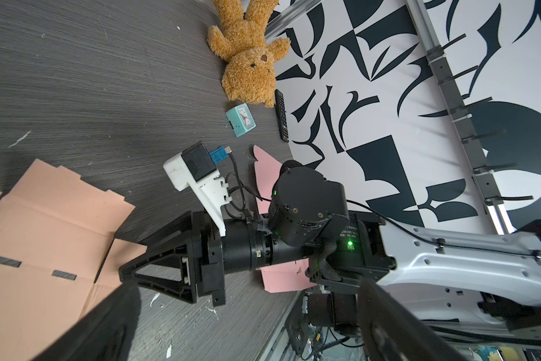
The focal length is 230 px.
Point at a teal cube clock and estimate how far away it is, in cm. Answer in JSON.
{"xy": [238, 116], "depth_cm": 50.8}
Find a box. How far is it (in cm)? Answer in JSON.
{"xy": [3, 294], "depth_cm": 18.3}
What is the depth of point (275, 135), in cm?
71.1
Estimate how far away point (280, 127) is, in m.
0.74
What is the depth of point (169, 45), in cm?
43.1
